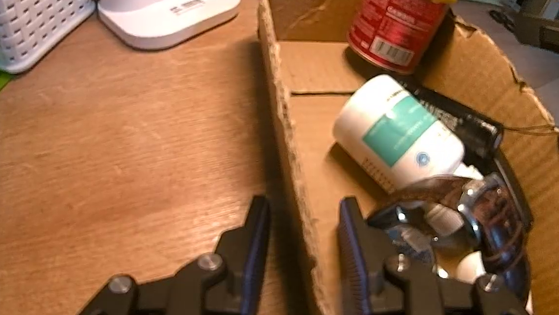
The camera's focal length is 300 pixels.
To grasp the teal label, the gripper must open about 0.7 inches.
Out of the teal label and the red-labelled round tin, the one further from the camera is the red-labelled round tin.
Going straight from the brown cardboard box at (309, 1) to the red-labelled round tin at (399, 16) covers 2.5 inches.
